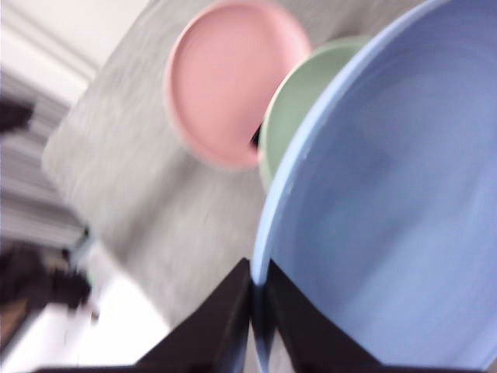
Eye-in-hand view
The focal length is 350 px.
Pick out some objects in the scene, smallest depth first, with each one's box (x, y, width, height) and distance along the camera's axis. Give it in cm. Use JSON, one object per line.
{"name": "green bowl", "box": [259, 36, 109, 154], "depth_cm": 32.9}
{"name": "pink bowl", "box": [165, 0, 146, 168], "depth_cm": 45.3}

